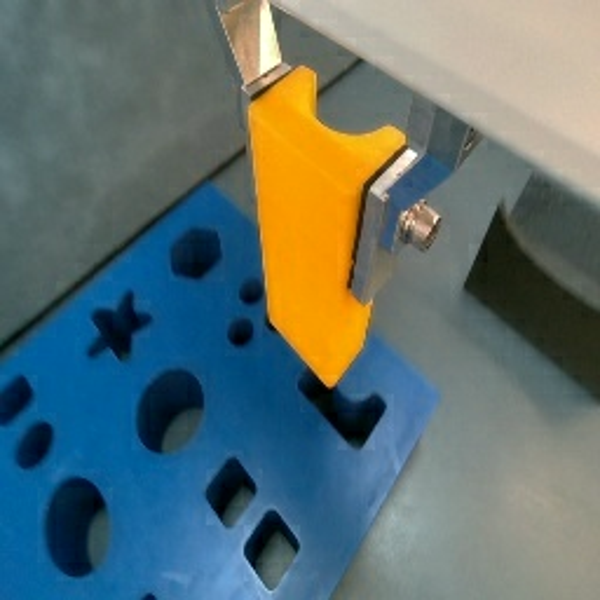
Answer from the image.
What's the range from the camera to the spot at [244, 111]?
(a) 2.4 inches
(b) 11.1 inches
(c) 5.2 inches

c

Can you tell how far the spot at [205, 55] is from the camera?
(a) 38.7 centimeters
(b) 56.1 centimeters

a

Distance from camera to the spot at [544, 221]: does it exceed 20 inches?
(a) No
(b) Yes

a

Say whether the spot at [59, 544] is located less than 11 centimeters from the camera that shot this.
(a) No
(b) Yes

a

